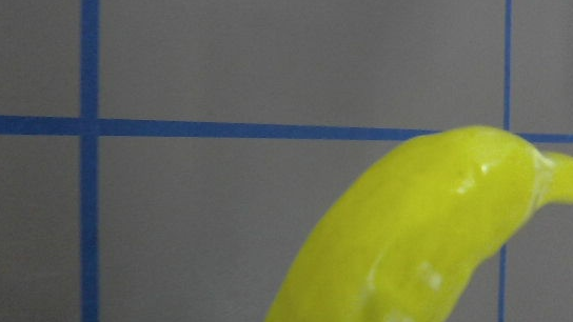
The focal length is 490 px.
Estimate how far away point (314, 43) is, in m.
0.349
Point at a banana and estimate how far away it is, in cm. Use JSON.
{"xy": [378, 275], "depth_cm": 12.3}
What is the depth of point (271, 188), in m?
0.332
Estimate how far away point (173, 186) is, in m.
0.297
